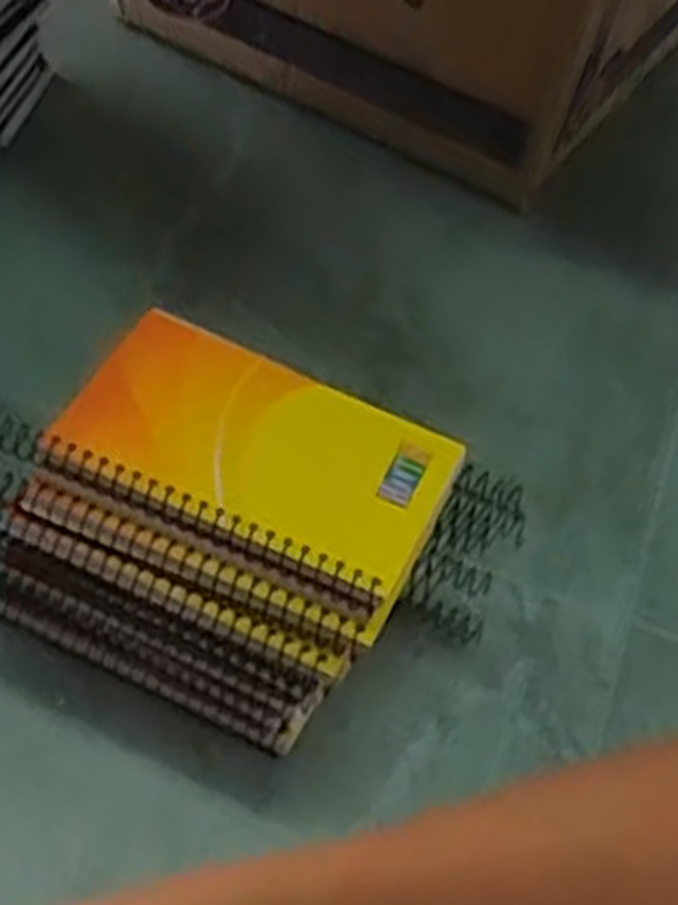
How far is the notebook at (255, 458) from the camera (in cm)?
44.1
